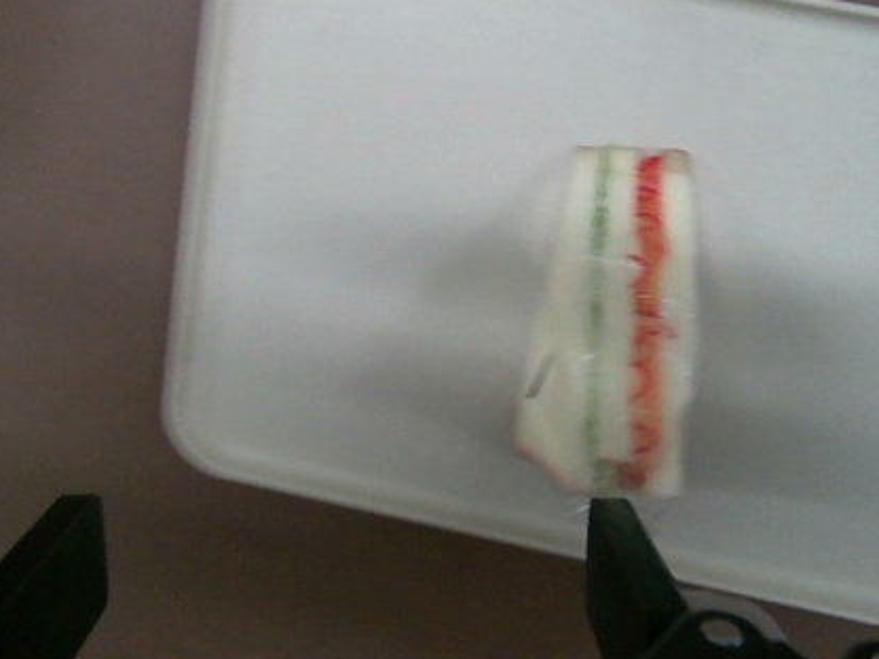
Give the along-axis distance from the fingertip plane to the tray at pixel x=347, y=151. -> 217 mm.
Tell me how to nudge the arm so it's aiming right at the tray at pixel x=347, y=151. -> Left by 16 mm, up by 60 mm.
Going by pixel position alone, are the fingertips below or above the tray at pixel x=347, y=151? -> Below.
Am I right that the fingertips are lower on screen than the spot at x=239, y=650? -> No.
